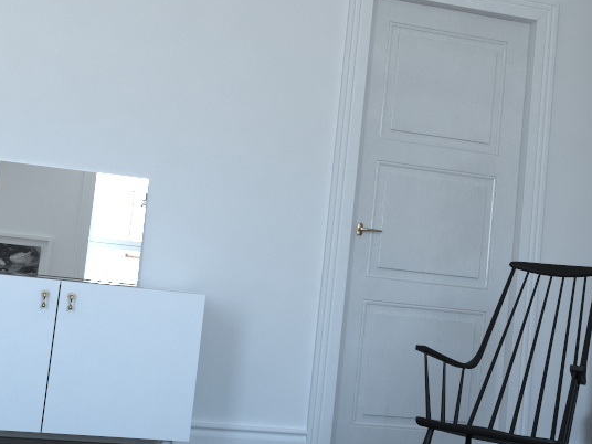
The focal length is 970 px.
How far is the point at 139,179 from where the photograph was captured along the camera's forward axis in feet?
15.3

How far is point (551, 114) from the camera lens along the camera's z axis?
5.20m

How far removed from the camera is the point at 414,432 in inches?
197

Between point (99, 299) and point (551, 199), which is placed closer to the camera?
point (99, 299)

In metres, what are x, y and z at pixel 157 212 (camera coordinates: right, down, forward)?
(-0.66, -0.05, 4.68)

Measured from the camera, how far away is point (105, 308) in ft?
13.3

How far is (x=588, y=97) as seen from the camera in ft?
17.2

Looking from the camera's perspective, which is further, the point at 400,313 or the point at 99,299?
the point at 400,313

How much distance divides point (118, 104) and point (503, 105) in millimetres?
2036

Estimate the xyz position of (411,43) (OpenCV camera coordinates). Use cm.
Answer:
(61, -94, 508)

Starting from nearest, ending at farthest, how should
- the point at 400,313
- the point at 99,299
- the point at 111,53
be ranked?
the point at 99,299 < the point at 111,53 < the point at 400,313

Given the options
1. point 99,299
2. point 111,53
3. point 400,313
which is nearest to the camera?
point 99,299

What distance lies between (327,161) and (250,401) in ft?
4.05

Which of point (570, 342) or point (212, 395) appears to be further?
point (570, 342)

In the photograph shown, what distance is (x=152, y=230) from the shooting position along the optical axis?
184 inches

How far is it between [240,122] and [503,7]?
1.56 m

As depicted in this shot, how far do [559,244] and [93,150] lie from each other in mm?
2473

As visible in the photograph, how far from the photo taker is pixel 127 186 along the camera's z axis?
4635 millimetres

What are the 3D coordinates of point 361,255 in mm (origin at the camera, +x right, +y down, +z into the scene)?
(335, 170, 4966)

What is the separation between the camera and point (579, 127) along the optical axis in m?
5.23

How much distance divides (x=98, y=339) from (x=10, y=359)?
35 cm

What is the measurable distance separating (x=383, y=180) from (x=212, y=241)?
3.13ft

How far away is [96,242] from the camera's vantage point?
4.57m
